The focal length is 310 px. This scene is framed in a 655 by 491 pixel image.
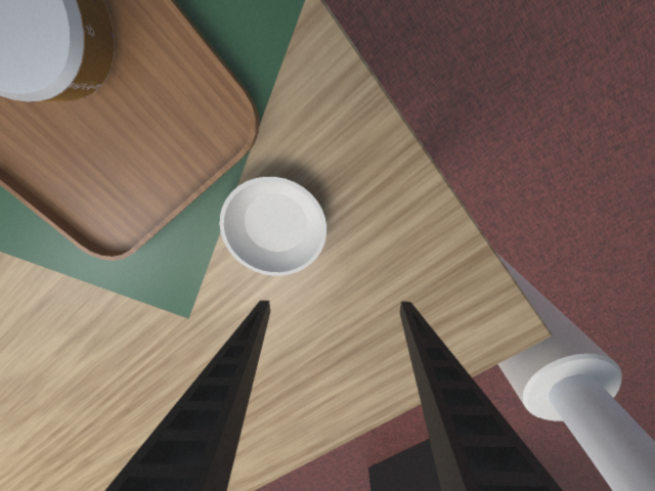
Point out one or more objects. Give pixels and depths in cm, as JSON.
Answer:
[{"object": "can", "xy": [54, 49], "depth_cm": 16.4}, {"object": "tray", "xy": [130, 135], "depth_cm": 21.6}, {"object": "bowl", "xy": [272, 226], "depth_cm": 24.3}]

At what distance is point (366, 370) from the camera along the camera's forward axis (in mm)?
314

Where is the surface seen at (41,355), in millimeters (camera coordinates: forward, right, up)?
(306, -280, -108)

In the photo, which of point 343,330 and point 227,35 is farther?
point 343,330

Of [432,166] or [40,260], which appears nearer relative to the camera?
[432,166]

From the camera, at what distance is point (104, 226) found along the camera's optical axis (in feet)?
0.80

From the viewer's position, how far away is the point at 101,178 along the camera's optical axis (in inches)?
9.00

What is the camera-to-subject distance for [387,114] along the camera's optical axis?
0.21m

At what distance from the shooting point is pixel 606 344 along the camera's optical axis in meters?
1.30

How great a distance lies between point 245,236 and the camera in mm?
245

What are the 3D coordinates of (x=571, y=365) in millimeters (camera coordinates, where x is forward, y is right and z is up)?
(283, 221, -109)

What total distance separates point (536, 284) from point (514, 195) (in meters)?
0.39

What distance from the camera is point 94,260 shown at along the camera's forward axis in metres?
0.26

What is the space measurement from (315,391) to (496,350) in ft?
0.60

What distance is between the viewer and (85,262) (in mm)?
262

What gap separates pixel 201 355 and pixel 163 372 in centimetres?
4.8

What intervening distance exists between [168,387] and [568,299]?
4.606 feet
